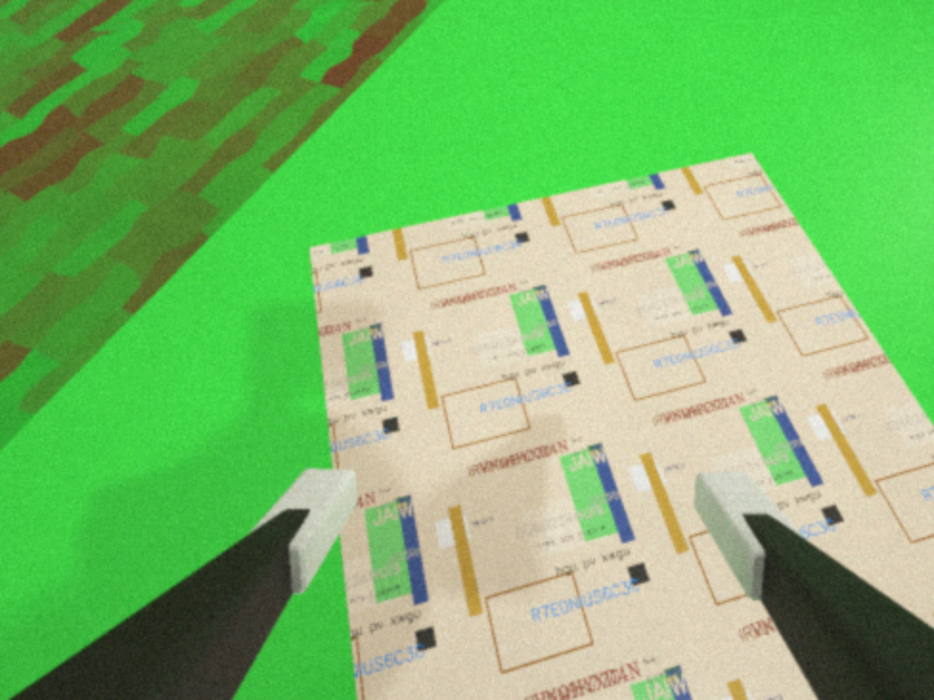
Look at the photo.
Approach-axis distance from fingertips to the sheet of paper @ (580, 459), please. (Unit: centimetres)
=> about 8.2 centimetres
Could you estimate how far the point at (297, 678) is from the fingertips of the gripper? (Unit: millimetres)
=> about 113 millimetres
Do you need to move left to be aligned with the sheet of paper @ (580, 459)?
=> no
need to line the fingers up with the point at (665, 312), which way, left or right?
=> right
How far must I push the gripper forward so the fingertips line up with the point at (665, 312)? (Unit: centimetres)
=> about 11.9 centimetres
